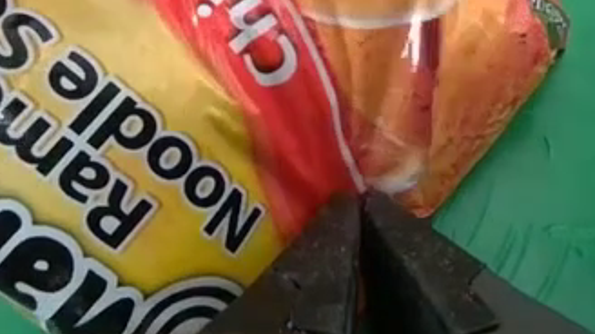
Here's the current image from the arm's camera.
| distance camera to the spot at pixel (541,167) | 11 centimetres |
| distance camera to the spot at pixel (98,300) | 8 centimetres |
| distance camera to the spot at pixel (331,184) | 10 centimetres |
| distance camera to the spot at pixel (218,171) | 9 centimetres |
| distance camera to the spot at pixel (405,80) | 10 centimetres |
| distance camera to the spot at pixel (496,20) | 10 centimetres |
